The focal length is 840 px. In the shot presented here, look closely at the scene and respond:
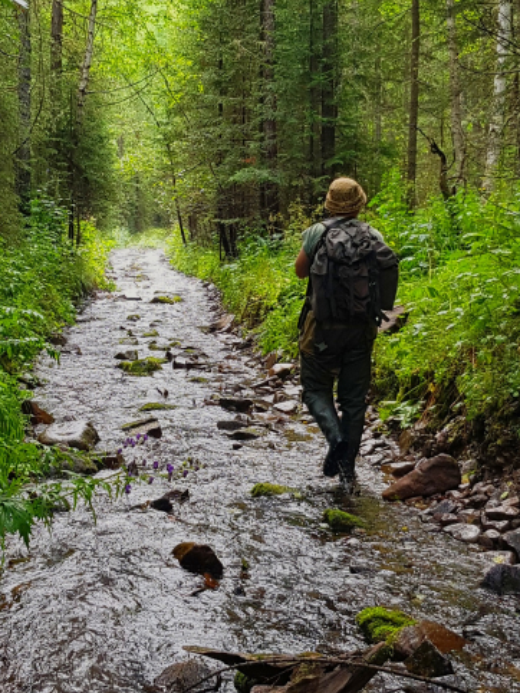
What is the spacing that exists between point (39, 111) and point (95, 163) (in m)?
4.53

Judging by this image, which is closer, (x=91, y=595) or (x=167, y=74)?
(x=91, y=595)

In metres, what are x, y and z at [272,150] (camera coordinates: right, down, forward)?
(0.24, -4.35, 18.14)

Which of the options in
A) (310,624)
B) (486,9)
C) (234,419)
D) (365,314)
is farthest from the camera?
(486,9)

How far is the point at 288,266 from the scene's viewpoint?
15893 millimetres

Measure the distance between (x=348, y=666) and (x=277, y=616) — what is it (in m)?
0.79

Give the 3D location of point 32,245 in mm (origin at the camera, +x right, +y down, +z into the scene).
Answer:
(-4349, -1961, 15485)

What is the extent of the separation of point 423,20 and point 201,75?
721cm

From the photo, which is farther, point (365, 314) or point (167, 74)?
point (167, 74)

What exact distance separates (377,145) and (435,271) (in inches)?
359

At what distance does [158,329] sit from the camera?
16.0m

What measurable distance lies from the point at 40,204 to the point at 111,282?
31.3 feet

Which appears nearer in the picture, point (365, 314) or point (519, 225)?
point (365, 314)

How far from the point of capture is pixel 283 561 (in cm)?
565

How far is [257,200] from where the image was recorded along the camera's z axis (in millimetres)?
21940

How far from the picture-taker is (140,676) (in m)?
4.16

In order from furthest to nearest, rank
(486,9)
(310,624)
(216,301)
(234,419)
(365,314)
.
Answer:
1. (216,301)
2. (486,9)
3. (234,419)
4. (365,314)
5. (310,624)

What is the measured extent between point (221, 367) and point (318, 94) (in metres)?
8.32

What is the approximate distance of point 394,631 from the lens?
14.9ft

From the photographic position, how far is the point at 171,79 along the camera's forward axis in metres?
27.9

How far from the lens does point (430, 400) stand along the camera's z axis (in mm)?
8700

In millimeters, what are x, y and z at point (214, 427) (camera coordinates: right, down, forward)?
(-496, 814, 8821)

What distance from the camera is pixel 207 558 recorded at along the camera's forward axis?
5427 mm
